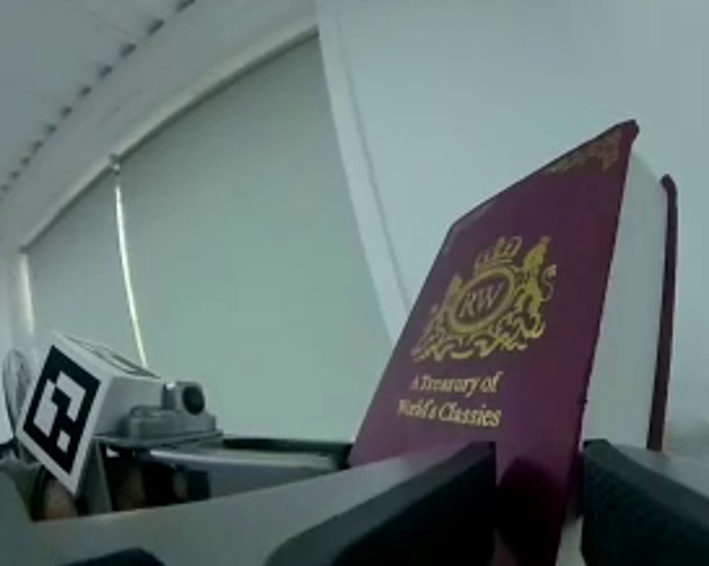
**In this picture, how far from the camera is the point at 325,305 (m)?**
1.68

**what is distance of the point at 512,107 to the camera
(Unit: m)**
1.14

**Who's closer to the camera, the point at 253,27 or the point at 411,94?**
point at 411,94

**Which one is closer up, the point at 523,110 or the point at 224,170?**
point at 523,110

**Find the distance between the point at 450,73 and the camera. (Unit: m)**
1.25

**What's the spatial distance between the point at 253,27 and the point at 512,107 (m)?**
1.29

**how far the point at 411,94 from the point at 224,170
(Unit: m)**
1.04

